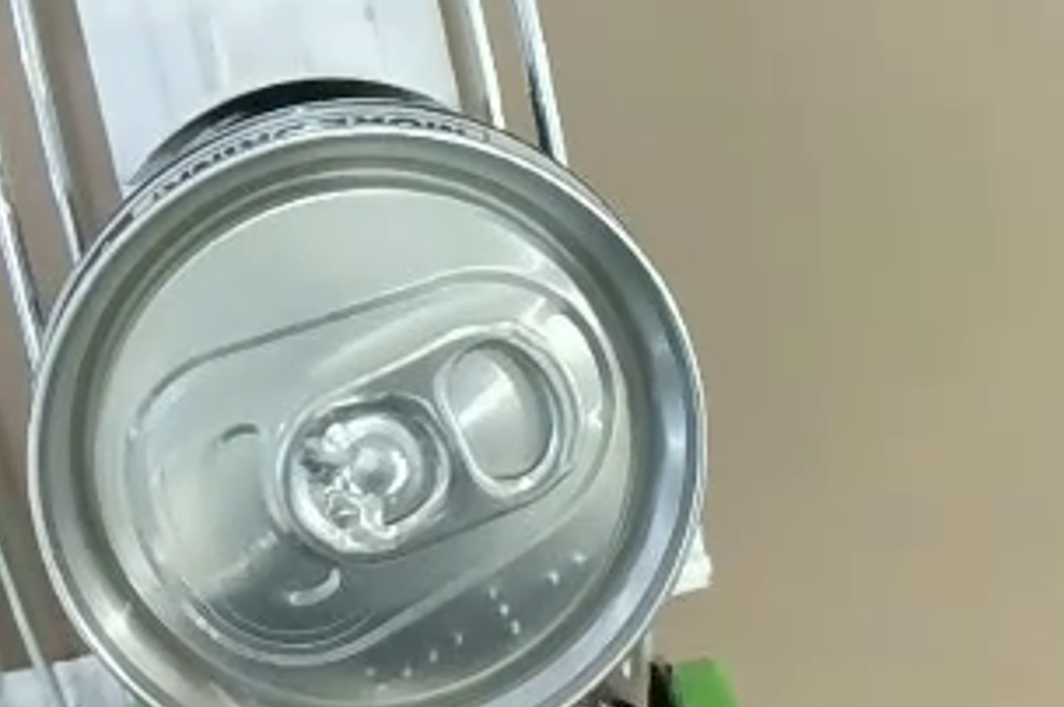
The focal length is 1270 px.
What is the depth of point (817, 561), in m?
0.268
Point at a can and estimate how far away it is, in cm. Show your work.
Location: (365, 432)
Opposite edges: (64, 292), (665, 592)
Size in the image = √((665 - 64)² + (592 - 292)²) = 672 px
Actual size ≈ 5.5 cm
Depth = focal length × actual size / size in the image = 1270 × 5.5 / 672 = 10.4 cm
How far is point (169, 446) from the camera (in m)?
0.101
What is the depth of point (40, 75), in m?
0.230
